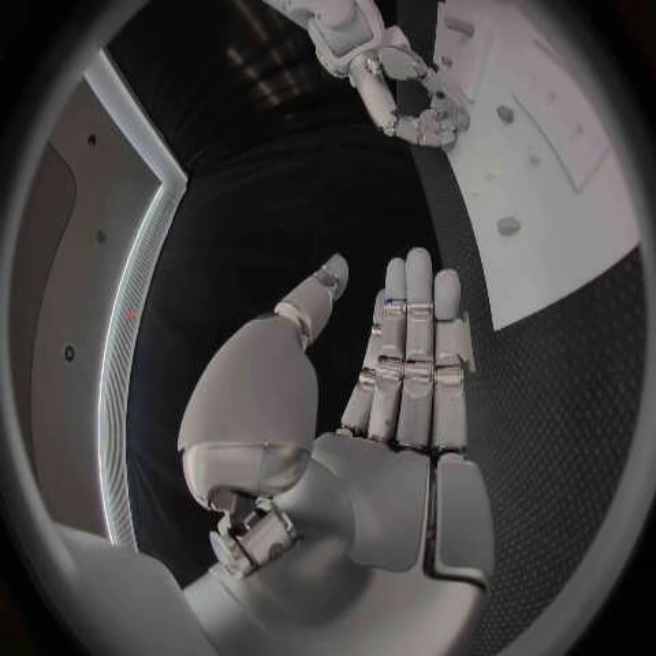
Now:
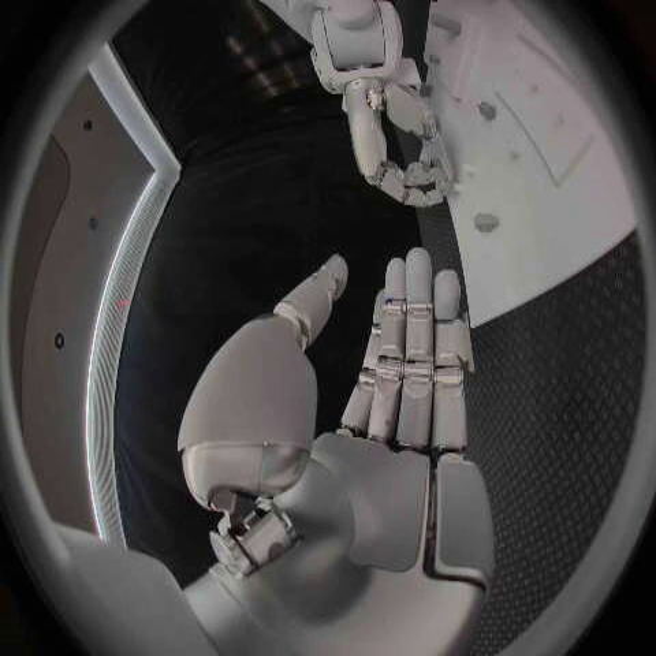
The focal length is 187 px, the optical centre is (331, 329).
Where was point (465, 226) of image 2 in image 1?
[486, 229]
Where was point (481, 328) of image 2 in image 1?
[504, 331]
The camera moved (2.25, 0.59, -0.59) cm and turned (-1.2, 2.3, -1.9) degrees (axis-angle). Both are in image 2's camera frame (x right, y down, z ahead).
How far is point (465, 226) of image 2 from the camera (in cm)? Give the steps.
Same point in image 1: (486, 229)
Lens distortion: too large to triangulate
Depth ≈ 20.5 cm
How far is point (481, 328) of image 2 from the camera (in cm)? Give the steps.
Same point in image 1: (504, 331)
Lens distortion: too large to triangulate
Depth ≈ 18.6 cm
